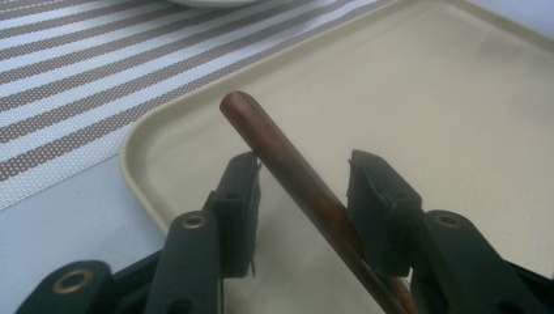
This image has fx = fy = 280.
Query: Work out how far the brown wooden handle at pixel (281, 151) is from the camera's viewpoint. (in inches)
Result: approximately 3.6 inches
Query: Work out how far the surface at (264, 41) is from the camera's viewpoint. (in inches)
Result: approximately 8.9 inches
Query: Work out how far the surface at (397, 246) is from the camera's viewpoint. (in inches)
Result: approximately 2.9 inches
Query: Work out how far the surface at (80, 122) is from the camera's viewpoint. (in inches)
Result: approximately 6.1 inches
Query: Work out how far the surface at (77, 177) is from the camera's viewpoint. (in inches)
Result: approximately 5.4 inches
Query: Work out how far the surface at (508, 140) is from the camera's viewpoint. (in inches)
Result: approximately 7.8 inches
